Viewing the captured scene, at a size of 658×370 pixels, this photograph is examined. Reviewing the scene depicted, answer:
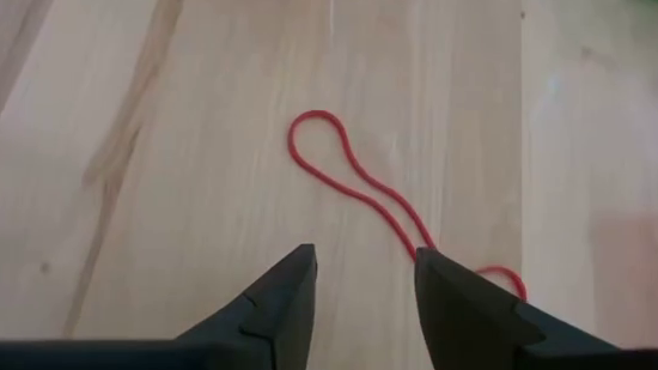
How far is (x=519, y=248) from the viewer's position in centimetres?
19.5

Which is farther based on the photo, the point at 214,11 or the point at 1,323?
the point at 214,11

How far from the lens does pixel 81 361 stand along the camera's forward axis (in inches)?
1.35

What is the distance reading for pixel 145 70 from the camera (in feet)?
0.542

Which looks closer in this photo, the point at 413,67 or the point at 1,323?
the point at 1,323

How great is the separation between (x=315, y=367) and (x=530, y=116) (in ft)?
0.587

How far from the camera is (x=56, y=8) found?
0.162 meters

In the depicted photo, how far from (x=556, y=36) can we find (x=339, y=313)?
223mm

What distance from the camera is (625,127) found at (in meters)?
0.243

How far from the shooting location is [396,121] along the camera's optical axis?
19.4cm

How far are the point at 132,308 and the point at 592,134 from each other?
260 mm

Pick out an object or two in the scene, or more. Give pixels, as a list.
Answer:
- red rubber band [348,180]

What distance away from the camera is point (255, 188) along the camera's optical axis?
16.5cm

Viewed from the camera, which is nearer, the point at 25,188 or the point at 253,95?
the point at 25,188

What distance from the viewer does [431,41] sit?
0.708ft

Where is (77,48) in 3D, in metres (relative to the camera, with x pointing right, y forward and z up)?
(-0.103, 0.160, 0.056)

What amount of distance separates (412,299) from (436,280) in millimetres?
89

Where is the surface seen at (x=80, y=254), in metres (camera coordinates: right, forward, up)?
(-0.090, 0.140, -0.025)
